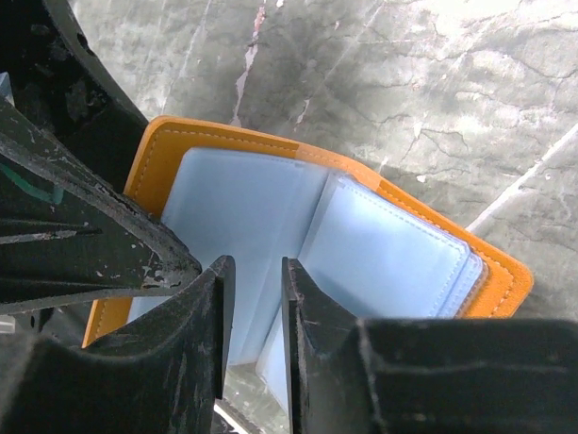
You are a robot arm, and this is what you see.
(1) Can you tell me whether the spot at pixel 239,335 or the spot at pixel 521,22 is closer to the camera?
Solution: The spot at pixel 521,22.
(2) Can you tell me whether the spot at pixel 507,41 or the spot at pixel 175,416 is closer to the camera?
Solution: The spot at pixel 175,416.
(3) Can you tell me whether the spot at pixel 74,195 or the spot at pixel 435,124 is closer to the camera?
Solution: The spot at pixel 74,195.
